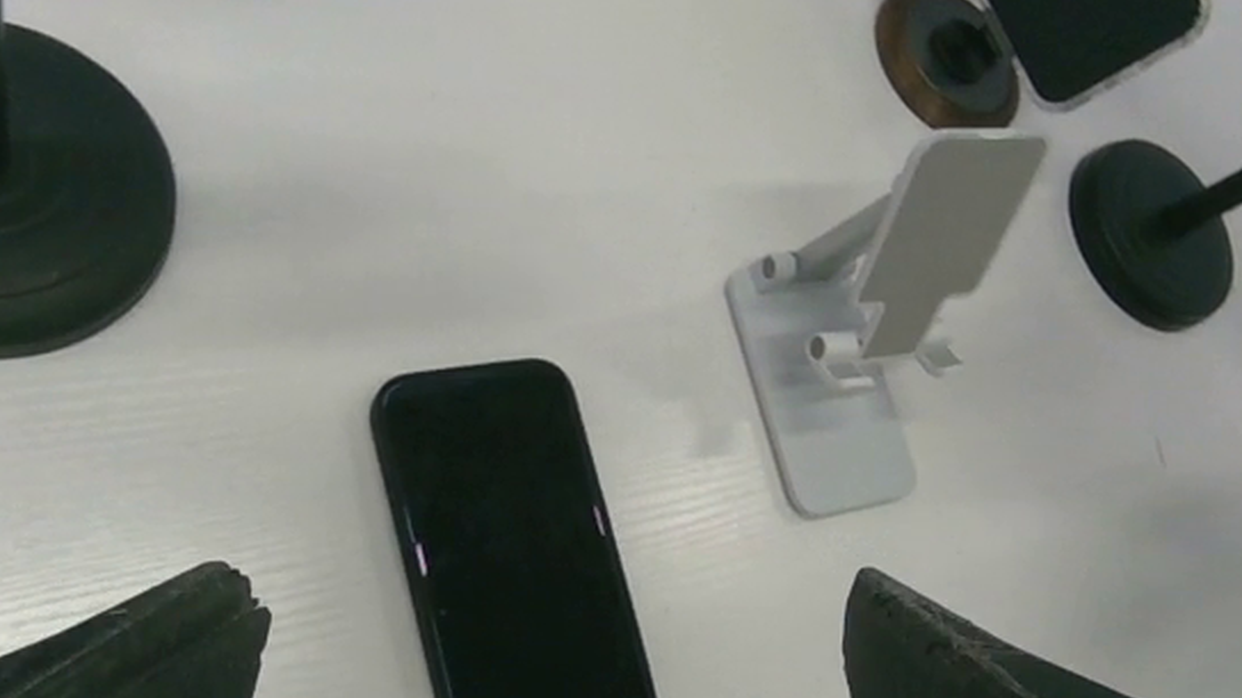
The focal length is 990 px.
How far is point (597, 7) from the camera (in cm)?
43.4
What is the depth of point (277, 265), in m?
0.34
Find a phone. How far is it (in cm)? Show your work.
Pixel: (514, 580)
Endpoints: (413, 605), (617, 554)
Apparent span = √((617 − 413)² + (605 − 554)²) = 210 px
Actual span ≈ 7.5 cm
Distance = focal length × actual span ÷ apparent span = 990 × 7.5 ÷ 210 = 35.4 cm
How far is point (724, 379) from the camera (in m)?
0.41
